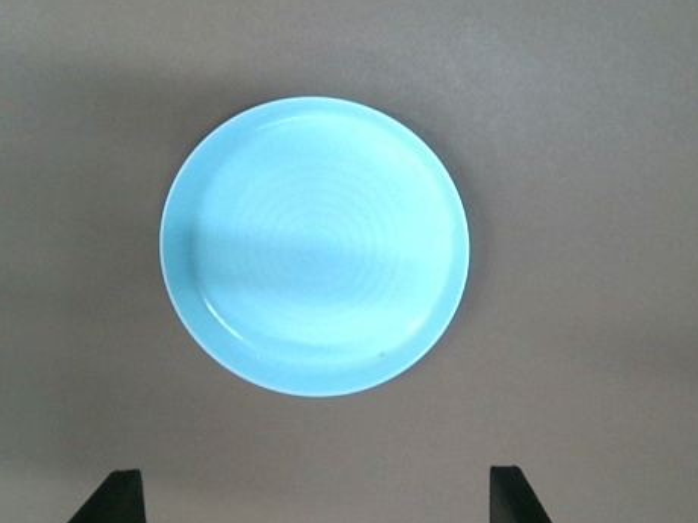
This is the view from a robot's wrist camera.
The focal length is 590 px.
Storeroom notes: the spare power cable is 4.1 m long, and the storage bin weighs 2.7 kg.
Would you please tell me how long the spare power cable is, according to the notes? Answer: The spare power cable is 4.1 m long.
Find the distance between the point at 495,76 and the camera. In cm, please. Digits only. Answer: 34.1
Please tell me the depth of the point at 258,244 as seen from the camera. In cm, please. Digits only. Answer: 37.1
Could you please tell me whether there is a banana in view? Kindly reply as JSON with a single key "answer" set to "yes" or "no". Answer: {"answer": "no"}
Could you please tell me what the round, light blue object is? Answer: A plate
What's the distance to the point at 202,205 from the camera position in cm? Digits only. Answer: 36.3
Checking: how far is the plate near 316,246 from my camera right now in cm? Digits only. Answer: 37.0
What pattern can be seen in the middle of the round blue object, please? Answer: Concentric rings
